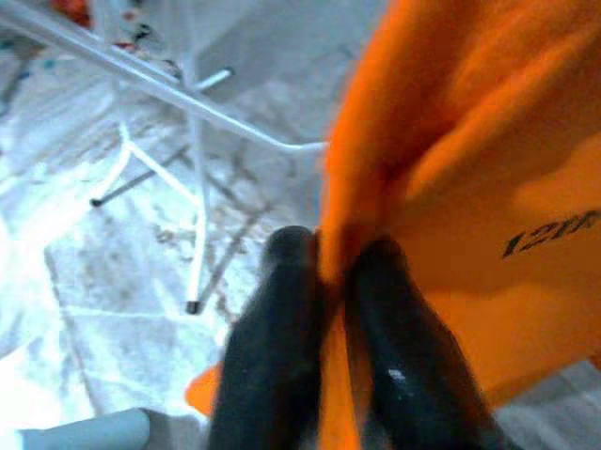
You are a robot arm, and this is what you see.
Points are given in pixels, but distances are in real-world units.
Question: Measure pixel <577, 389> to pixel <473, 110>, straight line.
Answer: Around 0.777 m.

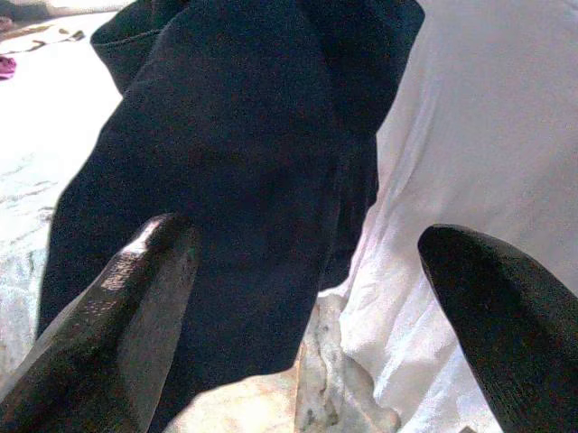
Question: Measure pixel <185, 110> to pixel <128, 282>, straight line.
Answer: Around 0.073 m.

